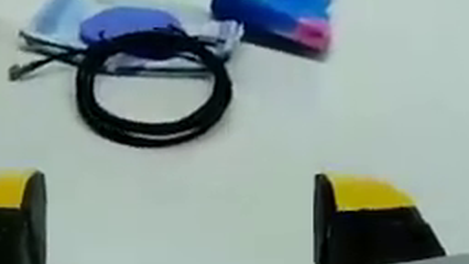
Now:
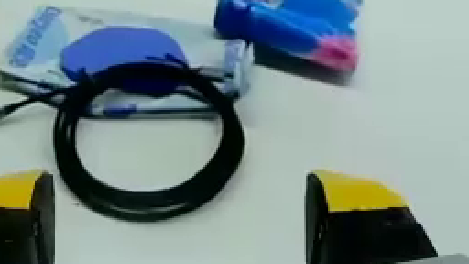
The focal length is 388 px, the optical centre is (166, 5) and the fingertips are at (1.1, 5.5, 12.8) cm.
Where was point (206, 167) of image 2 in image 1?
[200, 109]
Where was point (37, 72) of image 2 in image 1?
[59, 37]
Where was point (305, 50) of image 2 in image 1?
[286, 29]
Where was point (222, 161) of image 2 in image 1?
[214, 105]
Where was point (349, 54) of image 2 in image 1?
[324, 34]
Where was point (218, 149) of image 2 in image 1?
[211, 96]
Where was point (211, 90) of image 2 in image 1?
[206, 53]
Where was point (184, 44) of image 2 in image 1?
[184, 21]
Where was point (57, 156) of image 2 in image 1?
[77, 96]
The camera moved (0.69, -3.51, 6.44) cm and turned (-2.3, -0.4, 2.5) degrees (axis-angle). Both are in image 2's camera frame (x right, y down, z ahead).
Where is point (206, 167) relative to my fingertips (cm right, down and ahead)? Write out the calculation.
In image 1: (200, 109)
Lens distortion: too large to triangulate
Depth by eye ≈ 22.2 cm
Right of the camera ≈ 2.4 cm
Down from the camera ≈ 10.0 cm
From the fingertips = (right, down, depth) − fingertips = (2.4, 10.0, 22.2) − (1.1, 5.5, 12.8) = (1.3, 4.5, 9.4) cm
Would closing now pinch that exact spot? no
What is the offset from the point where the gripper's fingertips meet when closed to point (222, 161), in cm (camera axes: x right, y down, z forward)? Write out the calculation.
In image 1: (214, 105)
Lens distortion: too large to triangulate
Depth by eye ≈ 22.5 cm
Right of the camera ≈ 3.4 cm
Down from the camera ≈ 9.7 cm
From the fingertips = (right, down, depth) − fingertips = (3.4, 9.7, 22.5) − (1.1, 5.5, 12.8) = (2.3, 4.2, 9.7) cm
Would closing now pinch that exact spot? no
